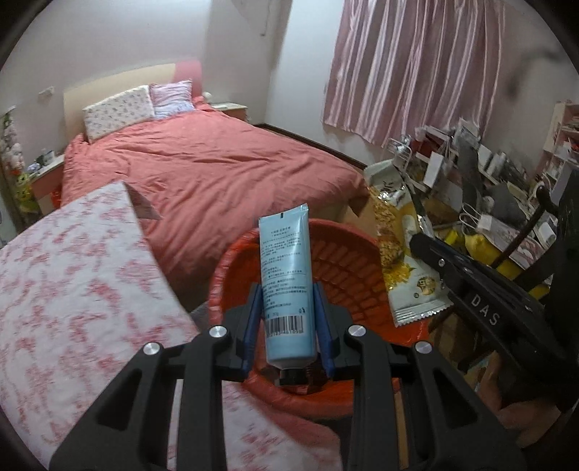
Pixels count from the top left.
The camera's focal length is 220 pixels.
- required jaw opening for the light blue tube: 26 millimeters
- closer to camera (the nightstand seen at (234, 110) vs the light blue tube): the light blue tube
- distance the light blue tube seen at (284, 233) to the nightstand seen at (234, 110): 2493 millimeters
